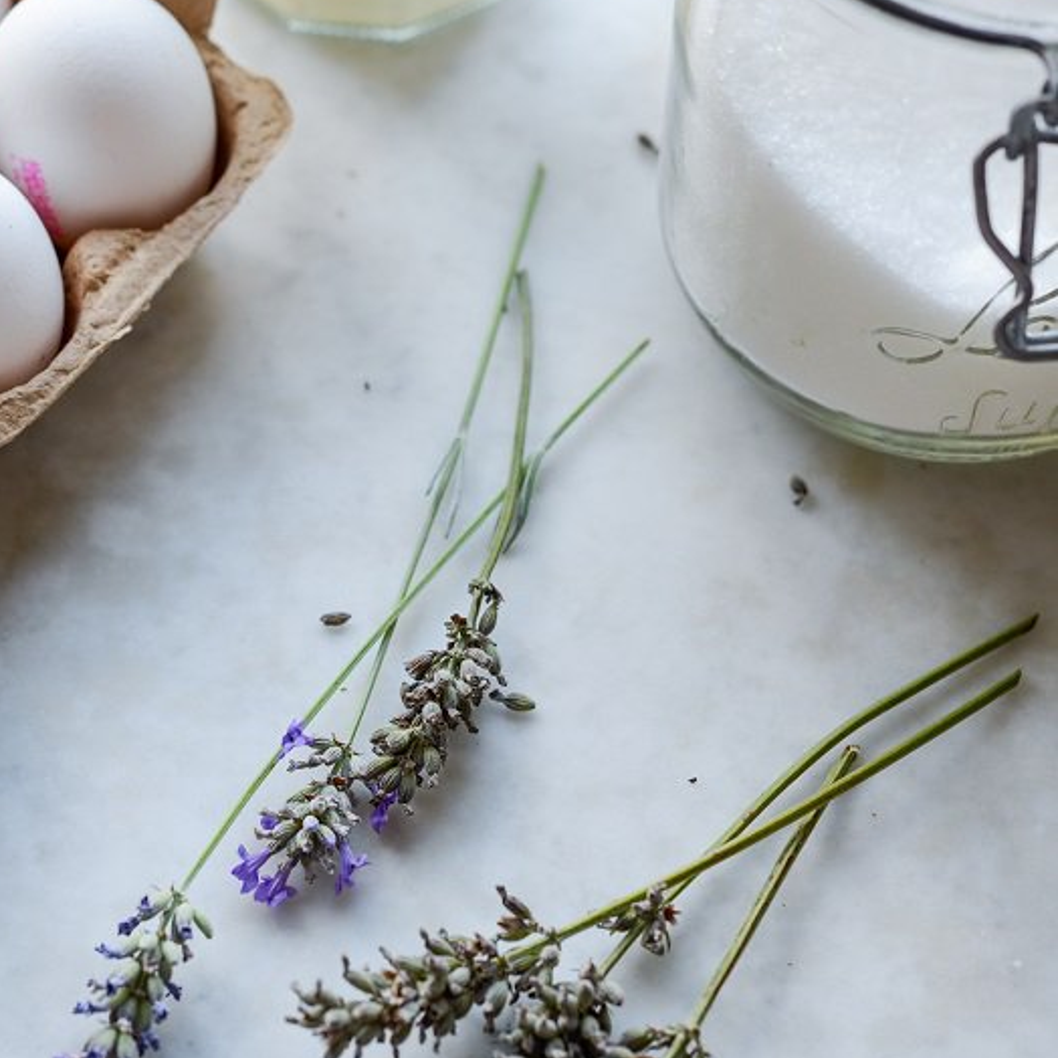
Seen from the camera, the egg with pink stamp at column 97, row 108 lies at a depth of 60 centimetres.
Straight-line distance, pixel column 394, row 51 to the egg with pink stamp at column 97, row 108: 11 centimetres.
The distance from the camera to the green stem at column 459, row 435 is 62 centimetres.
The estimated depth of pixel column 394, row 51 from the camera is 69 centimetres.
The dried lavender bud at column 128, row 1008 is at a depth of 55 centimetres.
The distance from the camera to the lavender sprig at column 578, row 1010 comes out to 54 centimetres.
